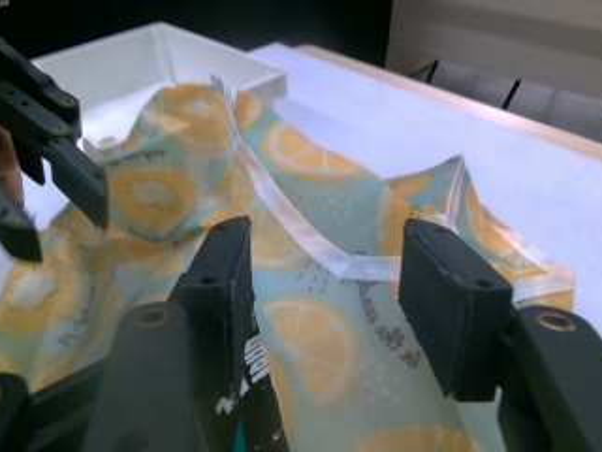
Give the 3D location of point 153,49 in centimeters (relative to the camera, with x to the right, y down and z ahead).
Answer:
(-21.2, -25.2, 57.8)

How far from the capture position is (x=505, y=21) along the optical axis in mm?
1296

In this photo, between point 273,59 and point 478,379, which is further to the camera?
point 273,59

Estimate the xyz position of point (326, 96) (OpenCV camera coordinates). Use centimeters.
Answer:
(3.2, -16.5, 52.3)

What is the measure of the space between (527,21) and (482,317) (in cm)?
149.8

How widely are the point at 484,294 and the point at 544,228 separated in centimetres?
29.6

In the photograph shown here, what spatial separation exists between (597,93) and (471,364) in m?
1.489

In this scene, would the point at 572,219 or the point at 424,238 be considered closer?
the point at 424,238

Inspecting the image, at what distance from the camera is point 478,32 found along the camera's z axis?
4.480ft

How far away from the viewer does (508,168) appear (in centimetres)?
37.7

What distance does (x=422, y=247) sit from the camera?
8.7cm

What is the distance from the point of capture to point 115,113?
21.71 inches

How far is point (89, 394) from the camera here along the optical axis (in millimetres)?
61

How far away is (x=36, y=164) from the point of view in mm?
211

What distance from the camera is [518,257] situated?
11.31 inches

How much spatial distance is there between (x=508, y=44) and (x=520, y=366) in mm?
1534

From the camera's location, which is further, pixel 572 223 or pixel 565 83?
pixel 565 83

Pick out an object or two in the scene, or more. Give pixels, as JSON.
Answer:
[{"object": "lemon-print bag", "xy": [175, 189]}, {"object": "white strap", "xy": [269, 202]}]
